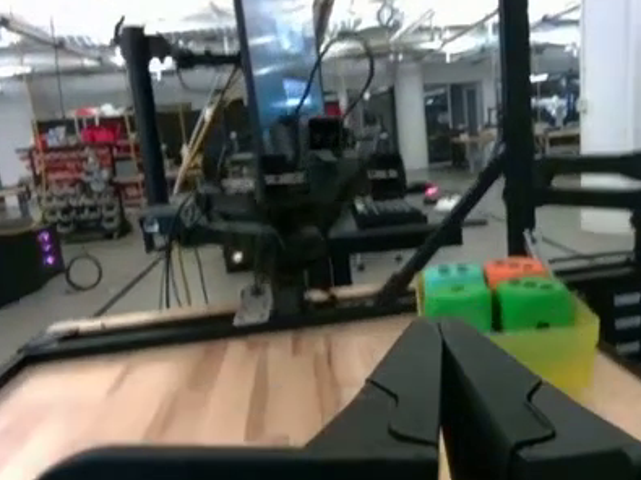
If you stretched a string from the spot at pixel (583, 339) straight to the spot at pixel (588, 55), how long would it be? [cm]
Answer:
381.0
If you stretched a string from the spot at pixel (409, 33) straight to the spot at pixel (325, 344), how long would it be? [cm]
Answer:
470.2
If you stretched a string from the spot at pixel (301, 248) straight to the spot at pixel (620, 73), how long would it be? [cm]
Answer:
367.3
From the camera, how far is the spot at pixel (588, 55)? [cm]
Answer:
359.9
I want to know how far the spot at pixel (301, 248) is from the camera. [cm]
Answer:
75.9
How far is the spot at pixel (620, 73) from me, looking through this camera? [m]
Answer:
3.481
